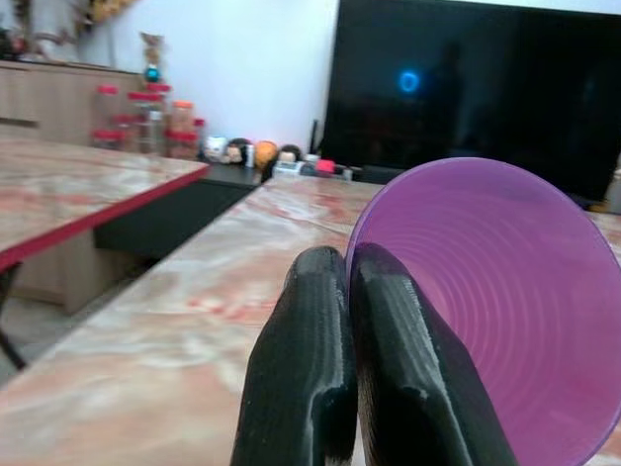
depth reading for the surface at (75, 337) ... 28 centimetres
the surface at (143, 172) distance from viewpoint ... 79 centimetres
the surface at (44, 407) minus the surface at (469, 232) depth ... 9 centimetres
front-most of the surface at (181, 328), the surface at (231, 289) ... the surface at (181, 328)
range the surface at (239, 326) to the surface at (231, 289) ... 6 centimetres
Euclidean the surface at (75, 337)–the surface at (181, 328) ... 7 centimetres
measured distance the surface at (469, 232) to the surface at (44, 407) ... 24 centimetres
the surface at (239, 326) depth (from camera) ... 32 centimetres
